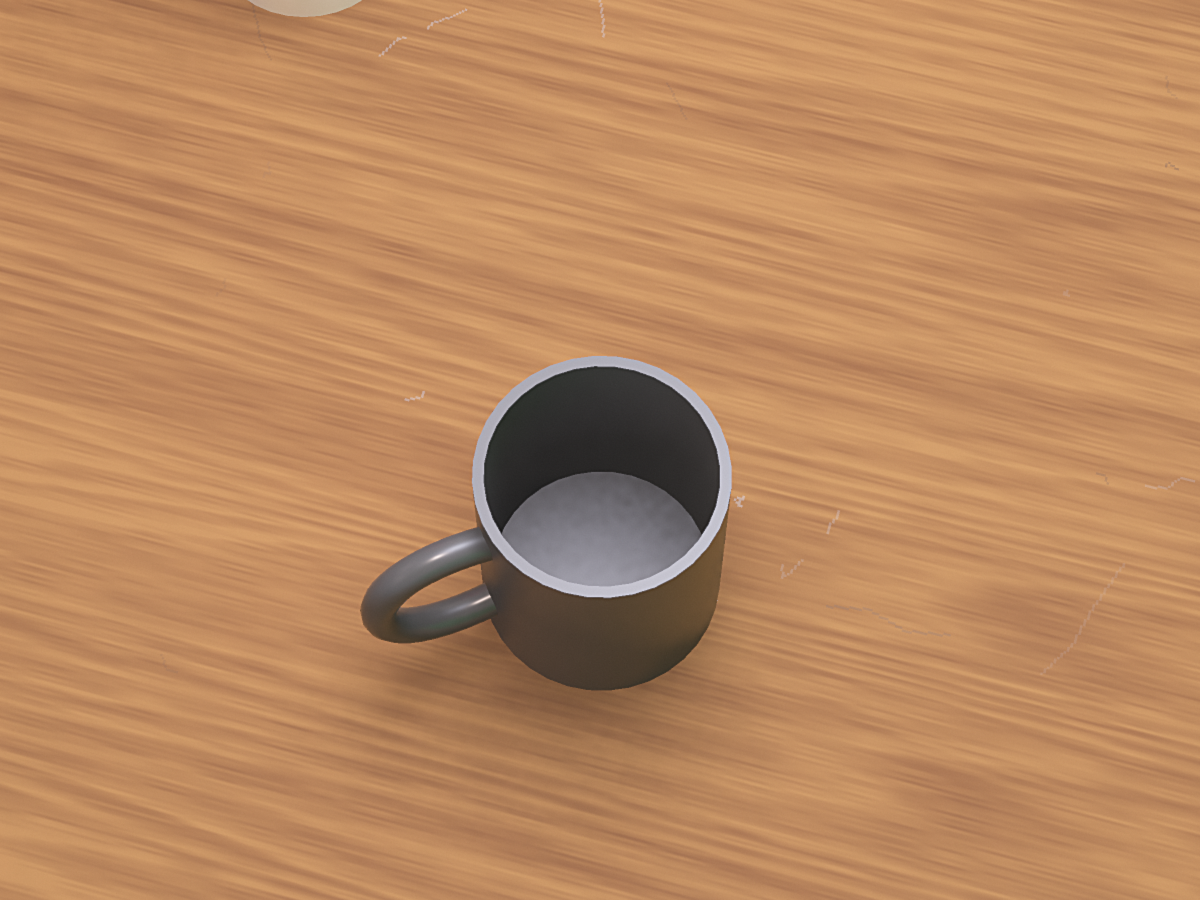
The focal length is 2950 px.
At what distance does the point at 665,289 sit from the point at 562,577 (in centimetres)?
9.8

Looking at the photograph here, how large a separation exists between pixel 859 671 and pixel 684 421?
0.318 ft

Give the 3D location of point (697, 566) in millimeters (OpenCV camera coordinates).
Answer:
(26, 31, 776)

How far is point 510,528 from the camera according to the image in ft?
2.80

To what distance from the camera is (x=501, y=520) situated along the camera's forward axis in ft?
2.77

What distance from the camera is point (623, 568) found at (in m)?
0.85

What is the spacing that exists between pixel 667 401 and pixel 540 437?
0.04 metres

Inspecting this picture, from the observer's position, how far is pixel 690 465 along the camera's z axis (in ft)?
2.70

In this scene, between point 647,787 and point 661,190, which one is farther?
point 661,190

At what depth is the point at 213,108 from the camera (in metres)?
0.91

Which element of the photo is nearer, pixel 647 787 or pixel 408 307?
pixel 647 787

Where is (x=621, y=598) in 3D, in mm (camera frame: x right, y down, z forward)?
(6, 39, 768)

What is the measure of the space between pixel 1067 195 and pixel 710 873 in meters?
0.24

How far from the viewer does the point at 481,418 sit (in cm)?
87.2

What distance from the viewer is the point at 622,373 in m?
0.79

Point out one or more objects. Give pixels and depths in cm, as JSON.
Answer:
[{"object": "mug", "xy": [582, 515], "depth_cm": 85.6}]

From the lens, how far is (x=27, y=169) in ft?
2.96

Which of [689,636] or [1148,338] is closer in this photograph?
[689,636]
